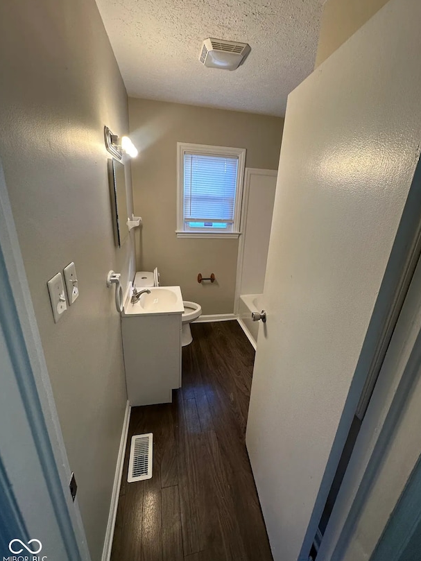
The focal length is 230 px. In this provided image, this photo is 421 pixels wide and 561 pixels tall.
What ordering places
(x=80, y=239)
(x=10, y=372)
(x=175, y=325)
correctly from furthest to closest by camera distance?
(x=175, y=325) > (x=80, y=239) > (x=10, y=372)

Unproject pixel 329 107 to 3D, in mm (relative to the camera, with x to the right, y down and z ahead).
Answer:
(366, -533, 694)

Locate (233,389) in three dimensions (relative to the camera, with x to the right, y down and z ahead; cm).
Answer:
(20, 94, 200)

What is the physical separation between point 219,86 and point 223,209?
115 centimetres

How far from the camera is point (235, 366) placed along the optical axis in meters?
2.28

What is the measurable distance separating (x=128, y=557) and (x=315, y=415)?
1129 millimetres

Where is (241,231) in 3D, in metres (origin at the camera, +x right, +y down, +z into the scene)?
(0.39, -0.60, 2.81)

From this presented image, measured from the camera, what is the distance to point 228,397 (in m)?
1.91

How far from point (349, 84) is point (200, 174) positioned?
2.10 meters

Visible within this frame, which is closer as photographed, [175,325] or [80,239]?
[80,239]

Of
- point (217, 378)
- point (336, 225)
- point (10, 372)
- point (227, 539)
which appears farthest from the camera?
point (217, 378)

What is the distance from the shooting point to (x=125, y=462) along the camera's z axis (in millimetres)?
1447

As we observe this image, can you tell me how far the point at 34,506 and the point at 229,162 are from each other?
2810mm

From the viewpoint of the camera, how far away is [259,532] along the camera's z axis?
116cm

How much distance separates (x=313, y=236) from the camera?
30.9 inches

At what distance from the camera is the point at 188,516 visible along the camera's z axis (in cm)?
121

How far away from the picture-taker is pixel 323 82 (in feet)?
2.37

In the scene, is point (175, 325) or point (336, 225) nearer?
point (336, 225)

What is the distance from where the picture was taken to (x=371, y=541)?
611 mm

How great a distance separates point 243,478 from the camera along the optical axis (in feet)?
4.51

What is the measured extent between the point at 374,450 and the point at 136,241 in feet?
8.16

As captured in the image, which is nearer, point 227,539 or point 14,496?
point 14,496

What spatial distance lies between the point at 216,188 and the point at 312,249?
6.87 feet
